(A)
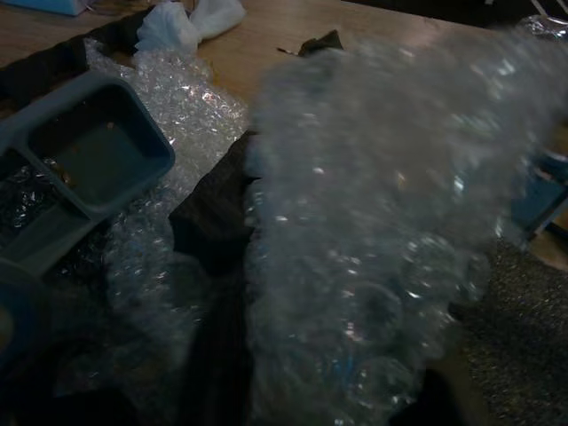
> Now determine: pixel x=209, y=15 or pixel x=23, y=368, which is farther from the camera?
pixel x=209, y=15
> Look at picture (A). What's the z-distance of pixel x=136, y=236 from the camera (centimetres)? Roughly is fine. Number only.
12
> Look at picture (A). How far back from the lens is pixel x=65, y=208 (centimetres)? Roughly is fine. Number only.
11
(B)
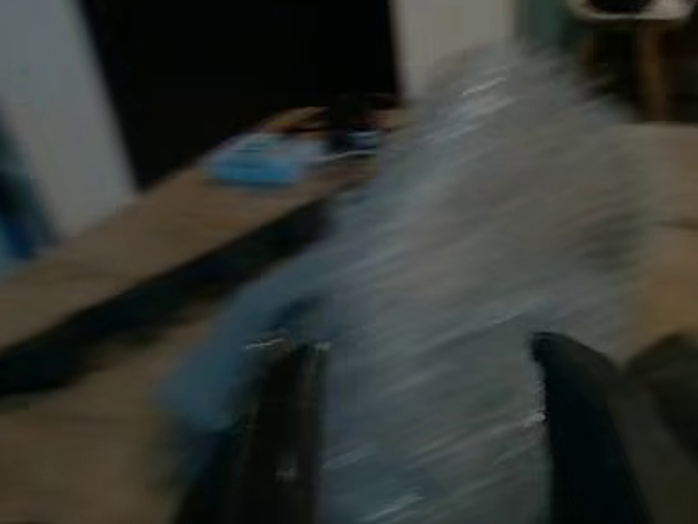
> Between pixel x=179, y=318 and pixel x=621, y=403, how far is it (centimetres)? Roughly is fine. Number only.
33
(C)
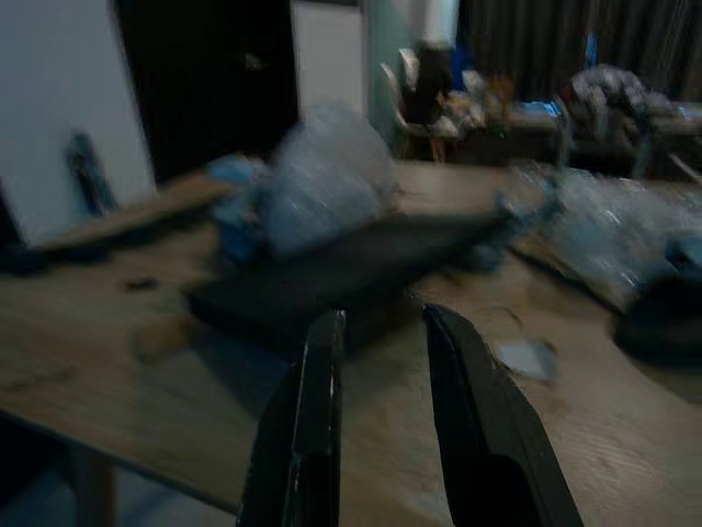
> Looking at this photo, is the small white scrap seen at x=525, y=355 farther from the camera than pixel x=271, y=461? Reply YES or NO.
YES
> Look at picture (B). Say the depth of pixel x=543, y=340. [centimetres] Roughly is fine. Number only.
11
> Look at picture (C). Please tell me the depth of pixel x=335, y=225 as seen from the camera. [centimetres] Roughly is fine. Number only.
38
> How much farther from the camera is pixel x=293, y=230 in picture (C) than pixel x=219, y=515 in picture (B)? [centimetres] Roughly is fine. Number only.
29
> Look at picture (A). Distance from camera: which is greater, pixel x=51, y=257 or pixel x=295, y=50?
pixel x=295, y=50
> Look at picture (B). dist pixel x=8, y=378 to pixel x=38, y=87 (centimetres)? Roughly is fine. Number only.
62
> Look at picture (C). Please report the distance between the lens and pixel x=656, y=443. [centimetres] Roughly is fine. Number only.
24
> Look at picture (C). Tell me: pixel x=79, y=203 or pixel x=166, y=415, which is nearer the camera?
pixel x=166, y=415
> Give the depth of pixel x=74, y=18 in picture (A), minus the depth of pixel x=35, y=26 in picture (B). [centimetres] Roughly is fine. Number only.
-53
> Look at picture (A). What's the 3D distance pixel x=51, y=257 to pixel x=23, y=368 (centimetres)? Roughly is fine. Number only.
3
